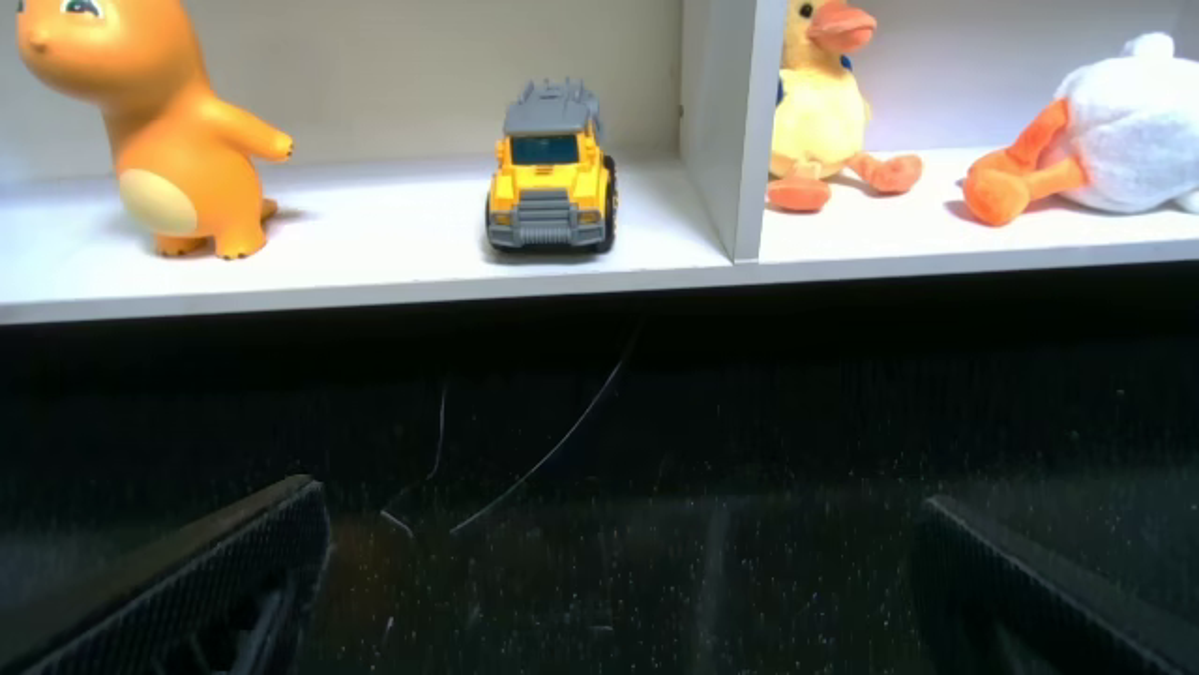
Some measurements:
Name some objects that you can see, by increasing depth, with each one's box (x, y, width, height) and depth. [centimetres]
yellow toy truck: [485, 79, 133, 174]; 27.5 cm
white orange plush toy: [965, 34, 234, 193]; 28.9 cm
orange dinosaur figurine: [17, 0, 277, 259]; 29.8 cm
yellow duck plush toy: [768, 0, 156, 212]; 33.6 cm

